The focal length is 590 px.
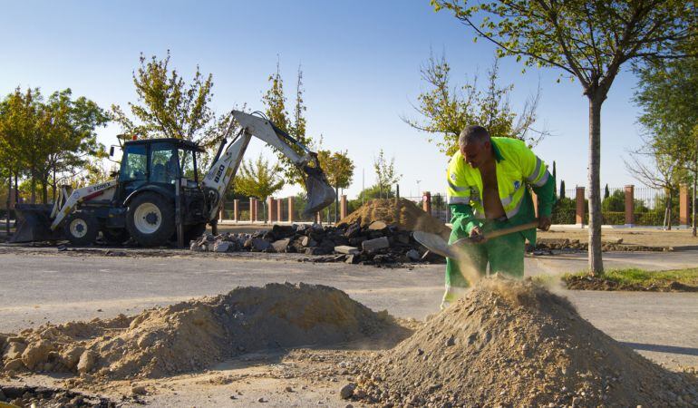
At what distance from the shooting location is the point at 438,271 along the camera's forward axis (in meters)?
12.4

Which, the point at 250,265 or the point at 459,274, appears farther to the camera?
the point at 250,265

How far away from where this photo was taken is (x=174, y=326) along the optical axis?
5.02 metres

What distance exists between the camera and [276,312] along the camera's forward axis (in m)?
5.77

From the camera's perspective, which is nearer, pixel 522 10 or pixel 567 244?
pixel 522 10

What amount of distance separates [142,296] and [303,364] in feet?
15.7

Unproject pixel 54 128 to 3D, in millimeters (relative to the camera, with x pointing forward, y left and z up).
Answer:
(30734, 15358, 3952)

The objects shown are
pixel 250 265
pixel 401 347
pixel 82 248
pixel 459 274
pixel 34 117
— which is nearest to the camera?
pixel 401 347

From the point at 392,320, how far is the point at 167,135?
23193 millimetres

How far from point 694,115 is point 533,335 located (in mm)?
21553

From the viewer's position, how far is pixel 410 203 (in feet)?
67.9

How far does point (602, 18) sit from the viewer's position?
387 inches

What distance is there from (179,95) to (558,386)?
2624 centimetres

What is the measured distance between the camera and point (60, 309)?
7543mm

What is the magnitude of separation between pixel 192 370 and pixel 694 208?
2436 centimetres

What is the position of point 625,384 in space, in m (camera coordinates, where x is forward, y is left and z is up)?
(3.43, -1.62, -1.05)

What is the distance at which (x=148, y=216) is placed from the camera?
17.6 meters

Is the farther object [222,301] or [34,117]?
[34,117]

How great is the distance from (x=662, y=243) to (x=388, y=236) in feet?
36.1

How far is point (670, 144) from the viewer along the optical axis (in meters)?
24.8

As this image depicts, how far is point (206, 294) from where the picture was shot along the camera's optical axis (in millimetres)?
8891

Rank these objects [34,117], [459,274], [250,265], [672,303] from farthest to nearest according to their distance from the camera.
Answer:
[34,117], [250,265], [672,303], [459,274]

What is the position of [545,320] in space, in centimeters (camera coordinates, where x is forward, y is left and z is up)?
(379, -126, -75)
